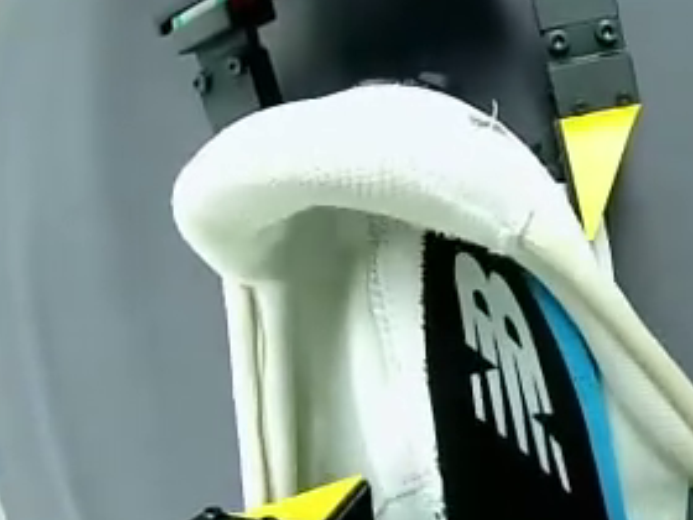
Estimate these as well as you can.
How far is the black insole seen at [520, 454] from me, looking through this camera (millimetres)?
110 millimetres

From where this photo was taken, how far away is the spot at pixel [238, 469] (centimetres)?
20.5 centimetres

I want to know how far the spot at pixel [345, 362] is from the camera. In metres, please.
0.125 metres

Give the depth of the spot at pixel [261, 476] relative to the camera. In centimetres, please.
11.5 centimetres

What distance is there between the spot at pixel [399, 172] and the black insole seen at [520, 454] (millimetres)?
72 millimetres

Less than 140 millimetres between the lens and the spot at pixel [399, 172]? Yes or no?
yes

